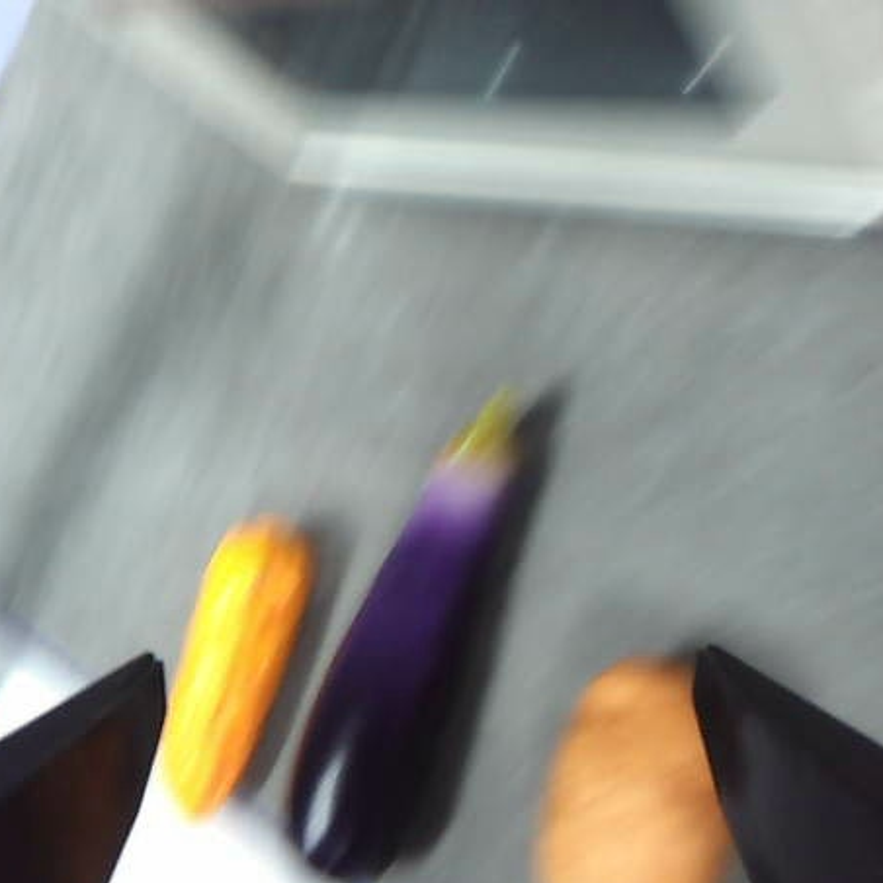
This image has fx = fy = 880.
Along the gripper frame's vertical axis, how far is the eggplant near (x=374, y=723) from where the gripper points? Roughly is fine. down: 5 inches
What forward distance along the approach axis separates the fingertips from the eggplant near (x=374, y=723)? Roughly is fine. 6 inches
